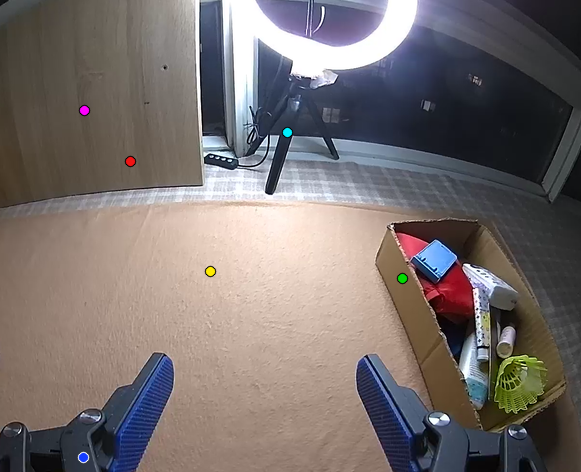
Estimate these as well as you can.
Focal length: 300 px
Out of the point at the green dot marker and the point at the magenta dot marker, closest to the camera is the point at the green dot marker.
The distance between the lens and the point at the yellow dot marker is thirty-five centimetres.
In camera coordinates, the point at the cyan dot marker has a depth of forty-five centimetres.
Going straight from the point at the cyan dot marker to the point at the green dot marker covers twenty-eight centimetres.
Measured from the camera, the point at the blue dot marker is four centimetres away.
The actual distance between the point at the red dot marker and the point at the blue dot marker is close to forty-nine centimetres.
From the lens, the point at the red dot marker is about forty-four centimetres away.
